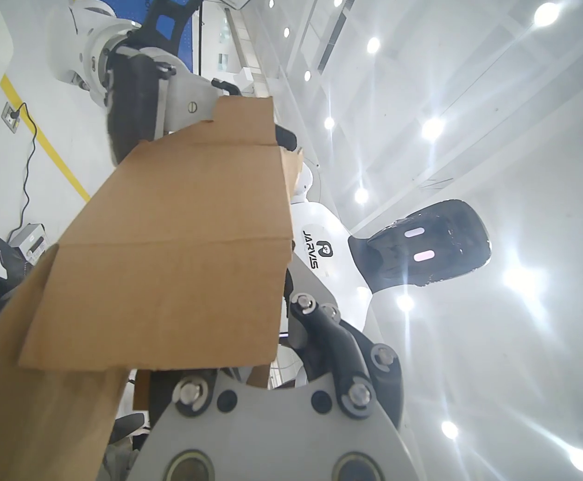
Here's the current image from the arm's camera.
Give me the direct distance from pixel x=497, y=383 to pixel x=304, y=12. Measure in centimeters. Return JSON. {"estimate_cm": 802.5}
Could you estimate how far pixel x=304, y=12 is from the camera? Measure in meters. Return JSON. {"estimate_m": 4.761}
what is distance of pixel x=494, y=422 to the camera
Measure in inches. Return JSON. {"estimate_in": 121.8}
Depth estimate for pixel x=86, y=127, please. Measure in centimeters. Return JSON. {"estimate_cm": 194.9}
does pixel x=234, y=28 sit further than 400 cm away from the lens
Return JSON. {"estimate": true}
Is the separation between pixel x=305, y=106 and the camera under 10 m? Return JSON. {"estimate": true}
